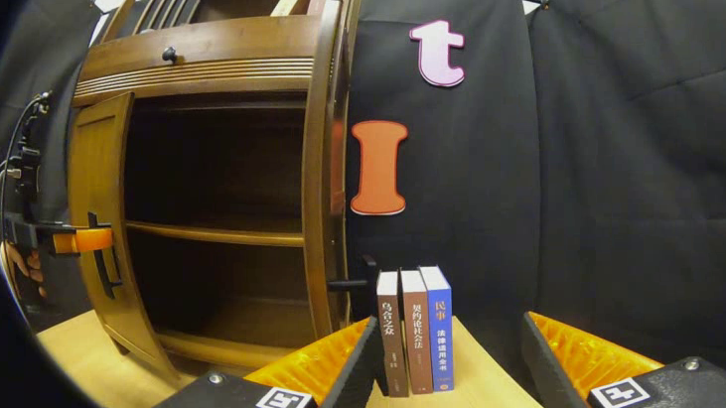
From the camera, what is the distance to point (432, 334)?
51.0 cm

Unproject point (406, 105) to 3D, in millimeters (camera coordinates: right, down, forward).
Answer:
(131, -354, 958)

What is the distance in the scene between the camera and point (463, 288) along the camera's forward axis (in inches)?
38.54

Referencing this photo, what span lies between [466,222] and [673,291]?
664 millimetres

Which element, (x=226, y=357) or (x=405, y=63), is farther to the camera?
(x=405, y=63)

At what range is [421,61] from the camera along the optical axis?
3.105ft

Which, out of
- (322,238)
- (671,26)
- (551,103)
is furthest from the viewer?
(551,103)

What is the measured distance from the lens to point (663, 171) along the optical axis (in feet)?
1.580

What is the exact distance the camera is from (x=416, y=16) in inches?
37.61

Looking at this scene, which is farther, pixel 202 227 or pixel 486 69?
pixel 486 69

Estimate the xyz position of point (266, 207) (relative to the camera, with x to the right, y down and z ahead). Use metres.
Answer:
(-0.253, 0.016, 0.805)

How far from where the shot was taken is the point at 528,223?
0.944 m

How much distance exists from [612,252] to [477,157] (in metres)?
0.540

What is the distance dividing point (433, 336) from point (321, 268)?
1.385ft

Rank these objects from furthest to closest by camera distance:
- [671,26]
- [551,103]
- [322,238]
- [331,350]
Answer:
[551,103]
[671,26]
[322,238]
[331,350]

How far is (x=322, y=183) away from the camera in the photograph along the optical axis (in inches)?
7.13

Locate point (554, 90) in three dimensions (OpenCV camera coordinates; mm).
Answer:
(662, -451, 899)

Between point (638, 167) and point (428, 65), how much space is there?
749 millimetres

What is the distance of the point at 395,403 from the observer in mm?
508

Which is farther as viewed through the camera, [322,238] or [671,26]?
[671,26]

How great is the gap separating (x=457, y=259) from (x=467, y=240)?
3.04 inches

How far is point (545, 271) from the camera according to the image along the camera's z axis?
3.029ft

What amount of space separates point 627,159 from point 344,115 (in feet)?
2.468
